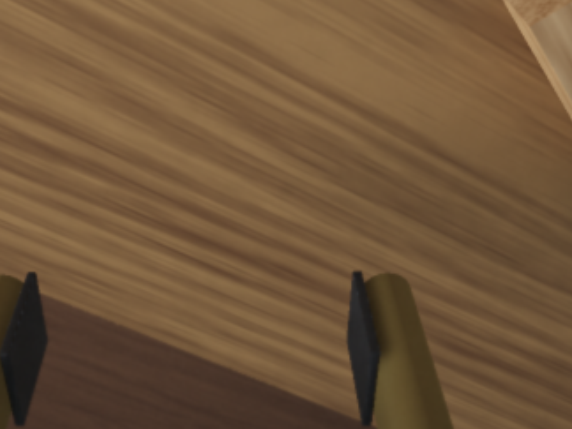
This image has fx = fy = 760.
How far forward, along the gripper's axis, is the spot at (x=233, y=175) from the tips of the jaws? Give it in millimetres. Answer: 56 millimetres
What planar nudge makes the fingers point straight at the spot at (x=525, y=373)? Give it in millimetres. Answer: 97 millimetres right, 80 millimetres down
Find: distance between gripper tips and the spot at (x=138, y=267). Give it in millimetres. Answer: 70 millimetres
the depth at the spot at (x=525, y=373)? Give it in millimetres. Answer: 232 millimetres
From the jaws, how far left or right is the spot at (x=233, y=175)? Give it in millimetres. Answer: 8 millimetres right
